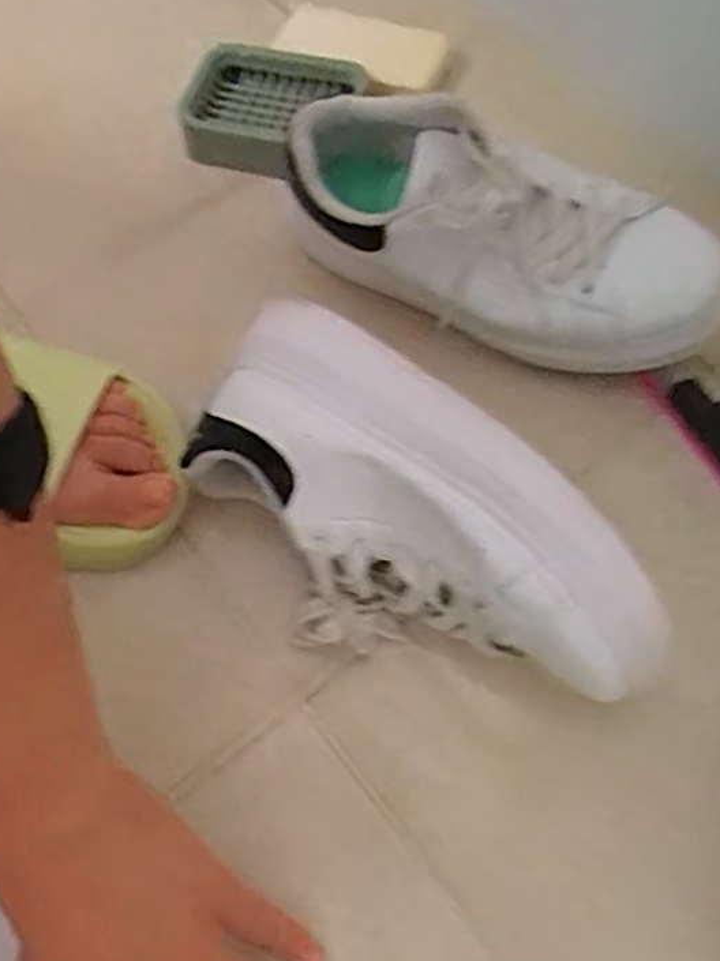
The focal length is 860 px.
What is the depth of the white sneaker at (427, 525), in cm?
42.1
